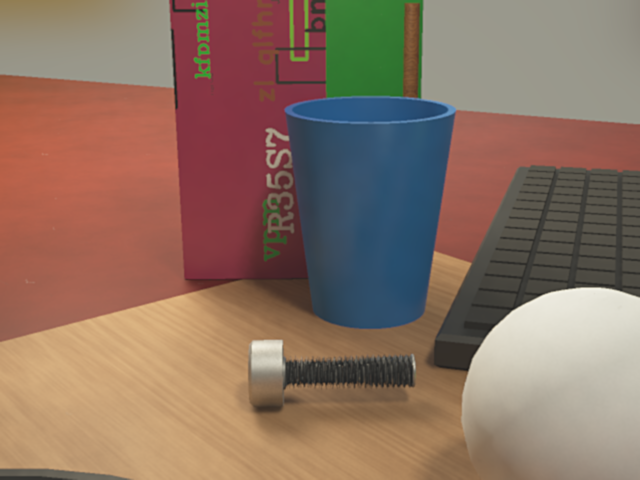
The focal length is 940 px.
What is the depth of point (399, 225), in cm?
37.4
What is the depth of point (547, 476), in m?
0.220
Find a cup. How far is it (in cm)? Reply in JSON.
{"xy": [369, 203], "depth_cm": 36.9}
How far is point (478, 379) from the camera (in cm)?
23.9
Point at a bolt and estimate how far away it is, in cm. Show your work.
Pixel: (283, 373)
Endpoints: (248, 373), (415, 373)
Apparent size = 415 − 248 = 167 px
True size ≈ 5.7 cm
Depth = focal length × true size ÷ apparent size = 940 × 5.7 ÷ 167 = 32.1 cm
